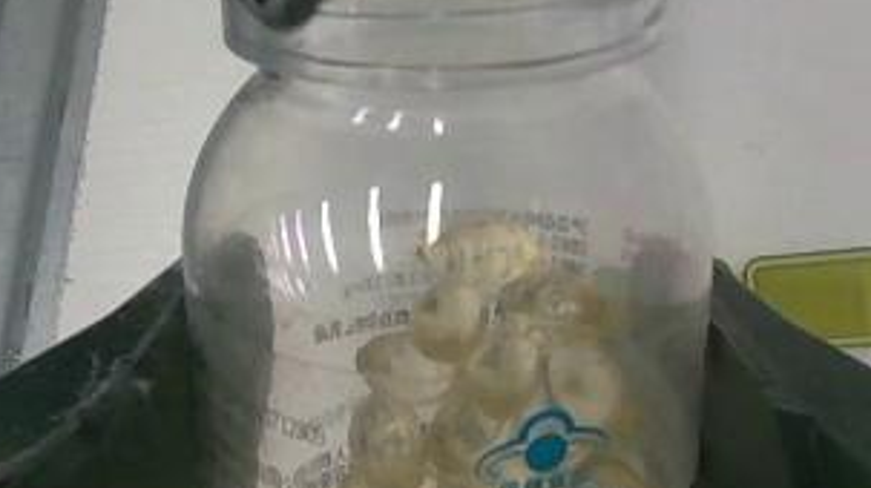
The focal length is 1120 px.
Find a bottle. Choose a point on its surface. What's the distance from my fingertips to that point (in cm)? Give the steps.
Where the fingertips would meet: pixel (453, 258), depth ≈ 14.9 cm
Bottle: pixel (449, 216), depth ≈ 8.5 cm
Forward = object depth - fingertip depth = 8.5 - 14.9 = -6.4 cm
Right of the fingertips ≈ 0.0 cm
Down from the fingertips ≈ -1.1 cm
Straight-line distance = √(forward² + right² + down²) = √((-6.4)² + 0.0² + (-1.1)²) = 6.5 cm
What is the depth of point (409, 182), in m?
0.09
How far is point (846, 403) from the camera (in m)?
0.09
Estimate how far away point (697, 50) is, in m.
0.38
